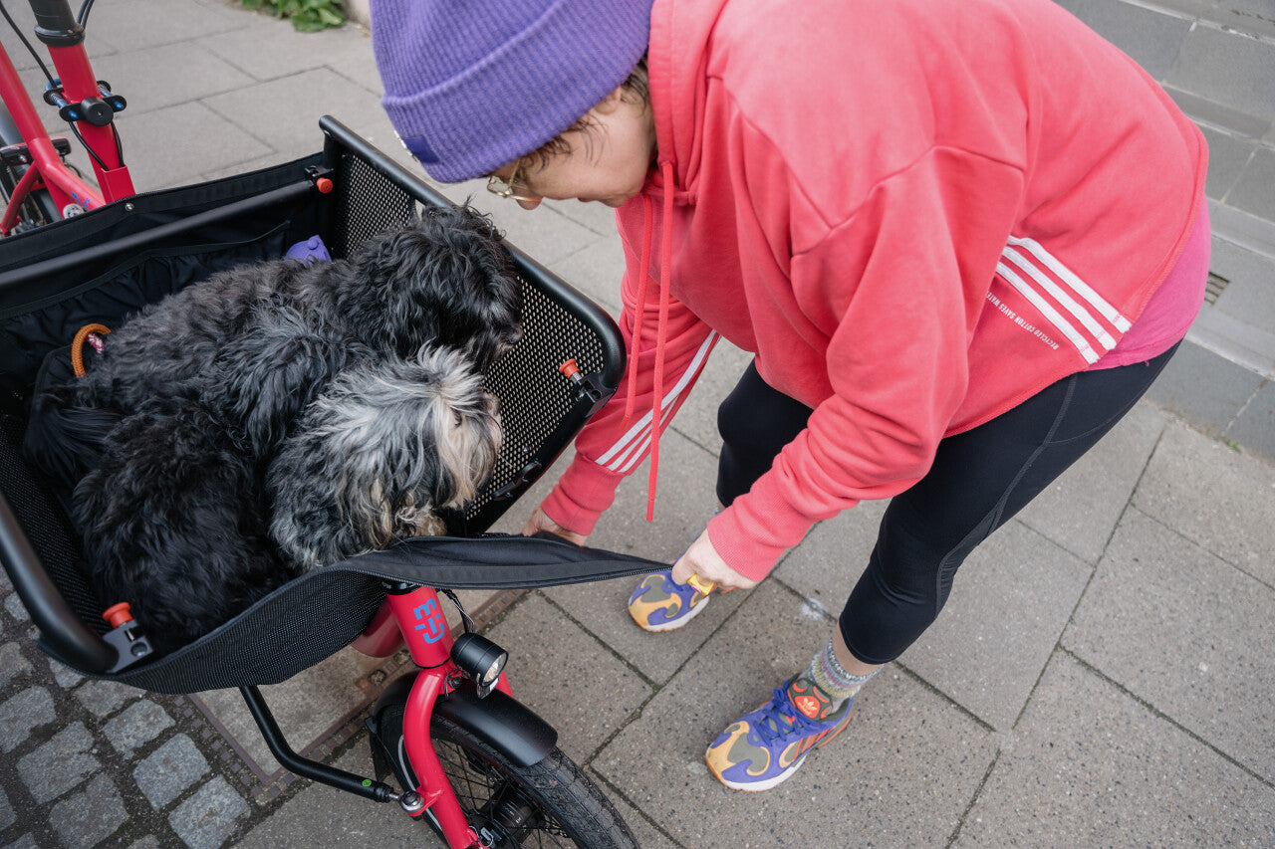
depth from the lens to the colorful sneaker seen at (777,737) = 1.39 m
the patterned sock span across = 0.08 m
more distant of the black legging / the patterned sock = the patterned sock
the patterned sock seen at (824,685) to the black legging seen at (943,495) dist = 0.43 m
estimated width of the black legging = 0.36 m
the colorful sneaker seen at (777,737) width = 0.11 m
